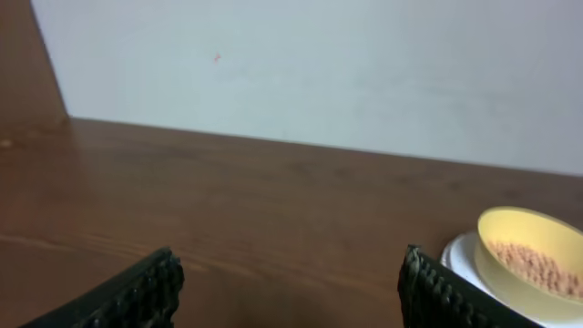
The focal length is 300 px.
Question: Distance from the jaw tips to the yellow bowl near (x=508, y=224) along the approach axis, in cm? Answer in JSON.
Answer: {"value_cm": 19.9}

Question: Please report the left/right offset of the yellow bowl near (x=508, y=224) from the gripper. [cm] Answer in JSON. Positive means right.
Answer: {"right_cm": 24.5}

